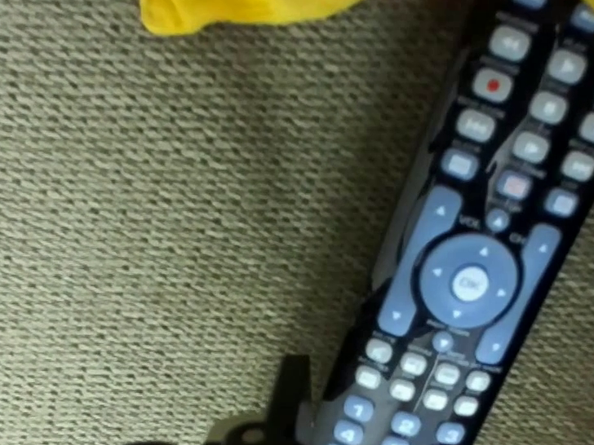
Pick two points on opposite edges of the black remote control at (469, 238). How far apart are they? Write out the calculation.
Actual size ~ 4.7 cm
Edge pixels: (397, 202), (553, 280)
Size in pixels = sqrt((553 - 397)**2 + (280 - 202)**2) = 174 px
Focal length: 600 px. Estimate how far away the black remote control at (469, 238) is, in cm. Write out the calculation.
Distance = focal length * actual size / size in pixels = 600 * 4.7 / 174 = 16.2 cm
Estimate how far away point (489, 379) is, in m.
0.172
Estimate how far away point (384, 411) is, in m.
0.175
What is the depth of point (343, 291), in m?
0.179
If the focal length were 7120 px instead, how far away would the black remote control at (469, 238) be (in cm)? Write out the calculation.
Distance = focal length * actual size / size in pixels = 7120 * 4.7 / 174 = 192.3 cm
